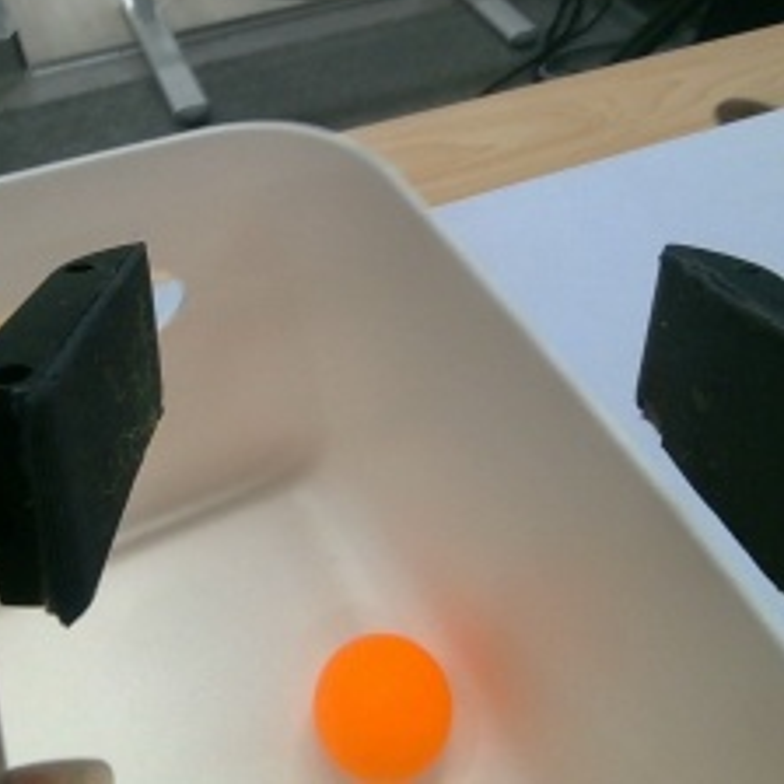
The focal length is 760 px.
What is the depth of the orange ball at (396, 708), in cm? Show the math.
Physical size ~ 4.3 cm
Edges: (313, 708), (453, 708)
Size in pixels = 453 - 313 = 140 px
Distance = focal length * physical size / size in pixels = 760 * 4.3 / 140 = 23.3 cm
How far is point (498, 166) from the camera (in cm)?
45.2
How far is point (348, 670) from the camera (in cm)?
23.9
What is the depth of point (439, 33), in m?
1.824
